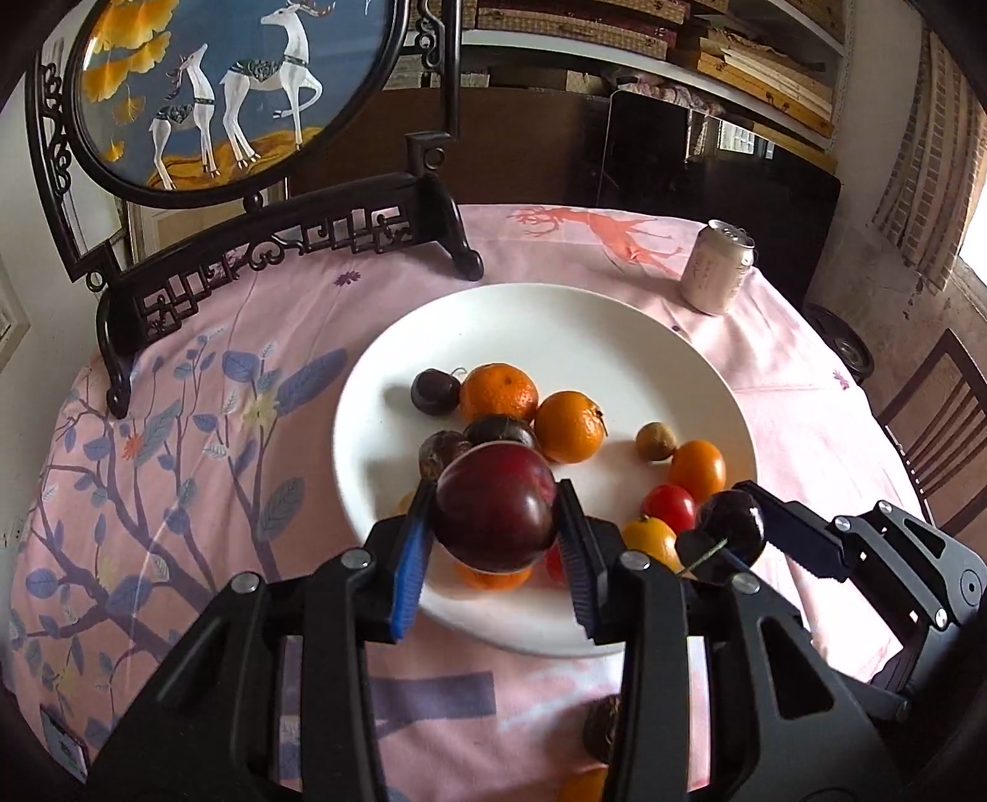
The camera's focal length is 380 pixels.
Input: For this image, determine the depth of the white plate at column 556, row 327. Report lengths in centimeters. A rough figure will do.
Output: 29 cm
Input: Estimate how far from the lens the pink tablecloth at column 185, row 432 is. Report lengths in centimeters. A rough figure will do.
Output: 21 cm
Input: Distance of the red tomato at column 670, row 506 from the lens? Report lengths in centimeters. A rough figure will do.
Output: 17 cm
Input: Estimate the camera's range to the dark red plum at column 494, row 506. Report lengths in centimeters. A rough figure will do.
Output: 10 cm
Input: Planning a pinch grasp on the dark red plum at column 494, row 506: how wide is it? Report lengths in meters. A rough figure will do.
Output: 0.03 m
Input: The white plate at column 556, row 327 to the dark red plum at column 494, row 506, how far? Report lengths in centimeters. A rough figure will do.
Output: 21 cm
